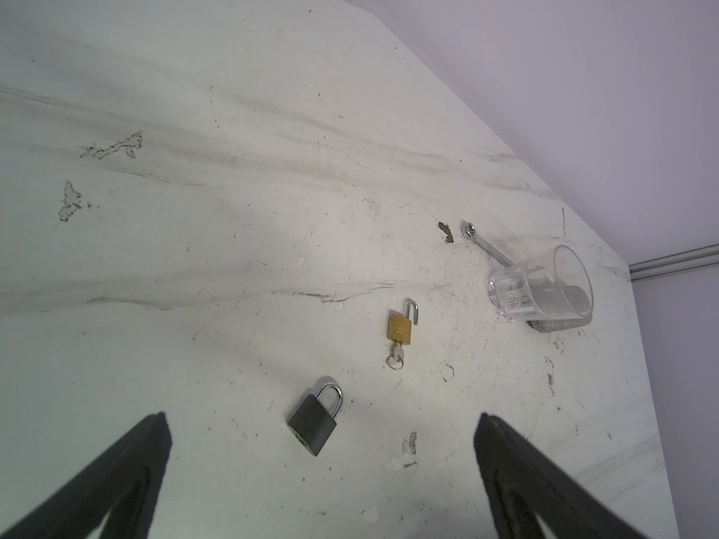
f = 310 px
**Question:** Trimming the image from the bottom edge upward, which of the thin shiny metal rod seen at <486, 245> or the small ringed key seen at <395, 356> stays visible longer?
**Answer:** the thin shiny metal rod

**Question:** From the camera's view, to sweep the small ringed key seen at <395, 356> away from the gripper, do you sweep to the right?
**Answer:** yes

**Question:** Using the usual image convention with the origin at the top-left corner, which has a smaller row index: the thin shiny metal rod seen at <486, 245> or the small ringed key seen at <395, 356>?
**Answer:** the thin shiny metal rod

